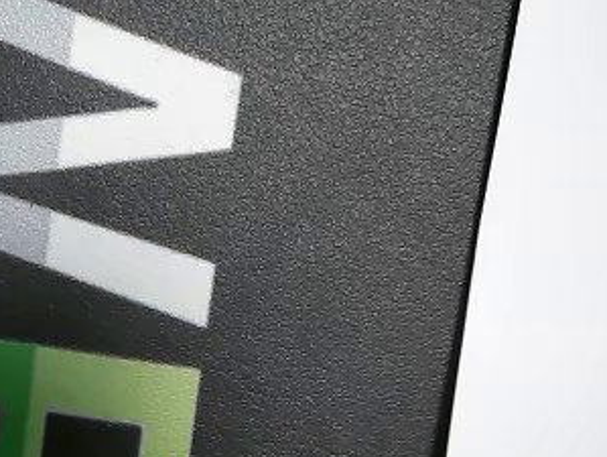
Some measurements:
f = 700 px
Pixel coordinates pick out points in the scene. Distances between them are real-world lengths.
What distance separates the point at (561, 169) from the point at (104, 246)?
Approximately 6.3 centimetres.

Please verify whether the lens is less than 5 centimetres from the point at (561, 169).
No.

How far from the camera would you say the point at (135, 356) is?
Approximately 9.5 centimetres.

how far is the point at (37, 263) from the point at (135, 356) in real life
Approximately 1.9 centimetres.

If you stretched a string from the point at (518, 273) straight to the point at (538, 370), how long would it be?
Approximately 1.4 centimetres.

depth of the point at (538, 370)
Approximately 10.6 centimetres.

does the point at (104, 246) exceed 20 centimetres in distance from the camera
No.

